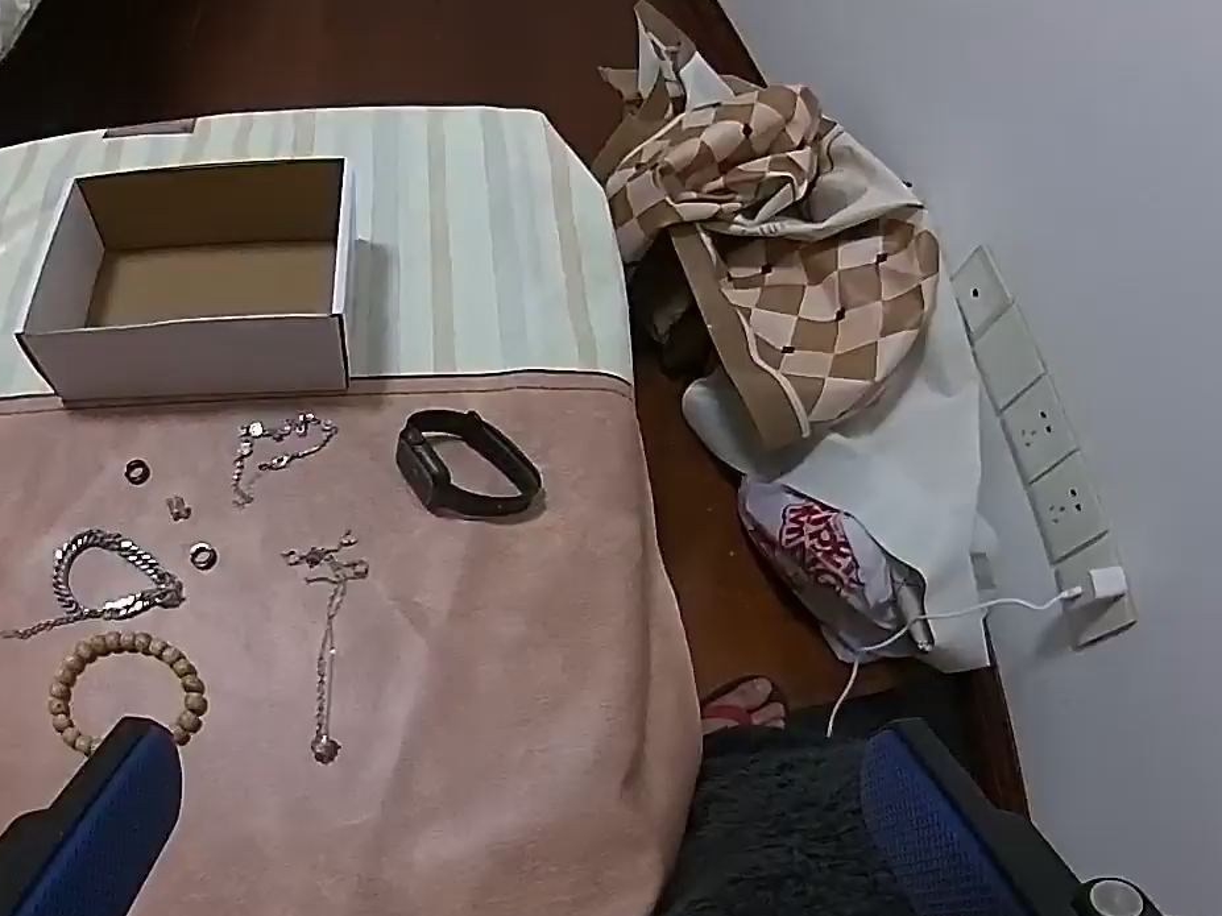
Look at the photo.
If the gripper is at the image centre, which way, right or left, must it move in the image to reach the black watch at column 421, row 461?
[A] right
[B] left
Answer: B
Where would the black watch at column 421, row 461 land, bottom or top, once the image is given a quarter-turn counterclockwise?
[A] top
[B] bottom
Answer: B
